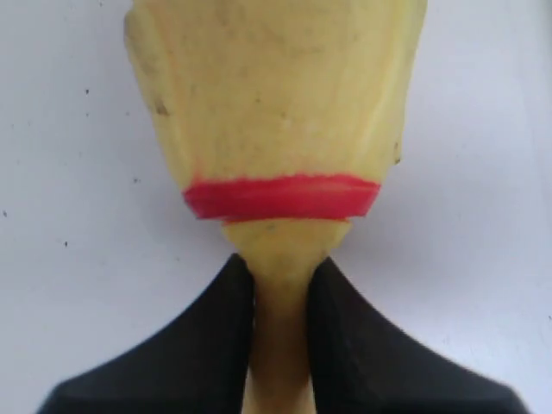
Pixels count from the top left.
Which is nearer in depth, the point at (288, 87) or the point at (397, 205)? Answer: The point at (288, 87)
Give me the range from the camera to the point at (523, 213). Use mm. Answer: Around 135 millimeters
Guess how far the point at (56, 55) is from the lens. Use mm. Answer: Around 152 millimeters
